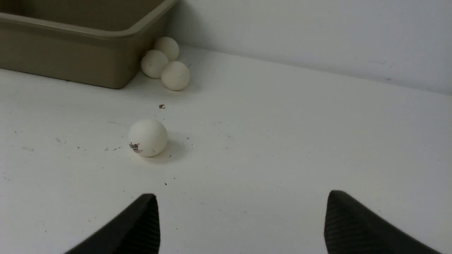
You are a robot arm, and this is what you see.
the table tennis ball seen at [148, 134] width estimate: 39mm
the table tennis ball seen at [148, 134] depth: 328mm
